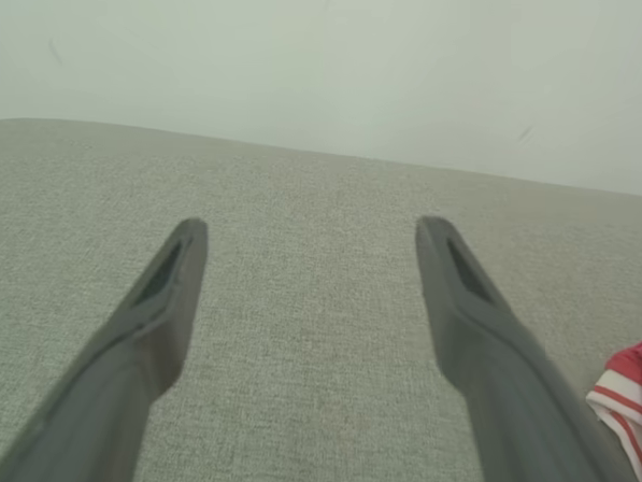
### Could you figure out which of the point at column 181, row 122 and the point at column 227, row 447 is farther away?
point at column 181, row 122

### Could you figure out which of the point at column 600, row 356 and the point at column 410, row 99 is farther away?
point at column 410, row 99

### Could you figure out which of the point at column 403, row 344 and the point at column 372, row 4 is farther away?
point at column 372, row 4

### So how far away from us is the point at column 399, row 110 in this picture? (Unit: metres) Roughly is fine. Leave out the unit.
0.64

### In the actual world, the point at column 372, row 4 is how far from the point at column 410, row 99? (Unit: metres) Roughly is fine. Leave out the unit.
0.12

